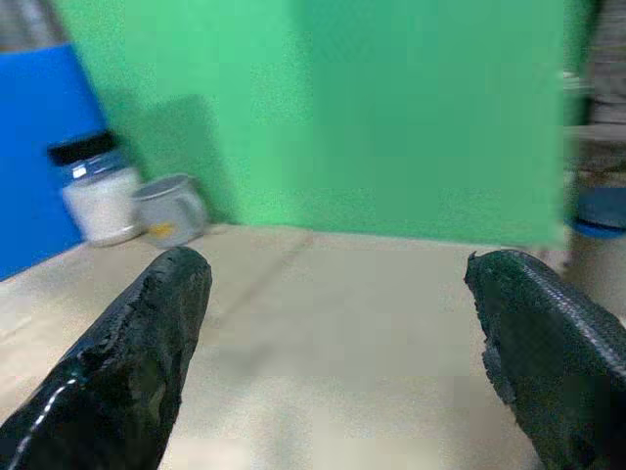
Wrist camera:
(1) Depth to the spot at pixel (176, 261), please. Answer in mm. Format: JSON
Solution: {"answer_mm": 85}
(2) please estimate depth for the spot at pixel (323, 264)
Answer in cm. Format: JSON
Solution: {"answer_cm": 42.3}
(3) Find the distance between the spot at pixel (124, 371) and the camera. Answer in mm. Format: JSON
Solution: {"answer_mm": 61}
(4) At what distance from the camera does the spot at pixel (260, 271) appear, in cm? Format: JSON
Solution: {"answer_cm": 44.3}
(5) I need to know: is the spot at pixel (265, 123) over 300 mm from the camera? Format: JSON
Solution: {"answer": true}
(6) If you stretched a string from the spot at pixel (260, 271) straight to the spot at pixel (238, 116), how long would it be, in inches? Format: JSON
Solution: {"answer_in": 7.3}
